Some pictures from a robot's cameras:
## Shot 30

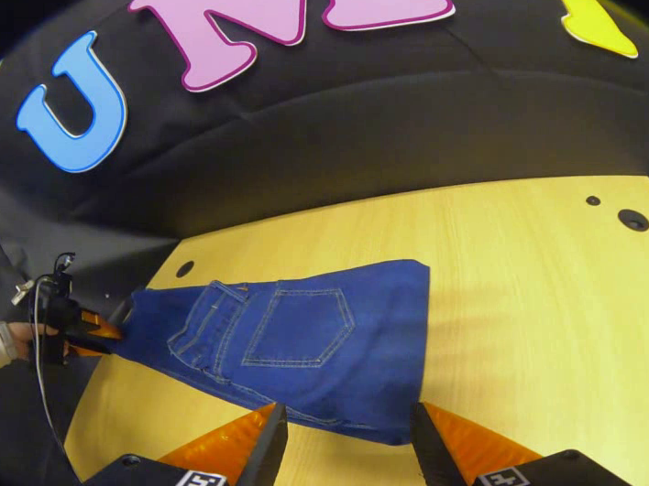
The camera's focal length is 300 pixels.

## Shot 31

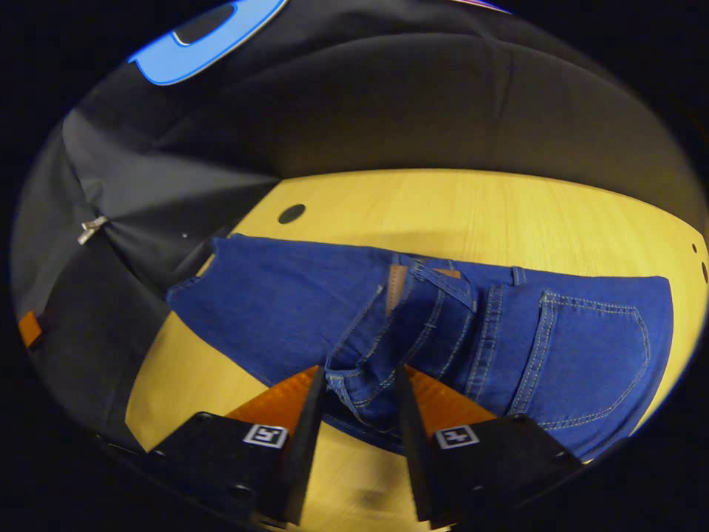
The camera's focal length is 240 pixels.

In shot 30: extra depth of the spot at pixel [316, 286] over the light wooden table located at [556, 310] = 11.9 cm
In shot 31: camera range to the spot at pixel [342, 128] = 30.2 cm
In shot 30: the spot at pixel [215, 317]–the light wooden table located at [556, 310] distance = 41.1 cm
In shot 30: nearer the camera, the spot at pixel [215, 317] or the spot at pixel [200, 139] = the spot at pixel [215, 317]
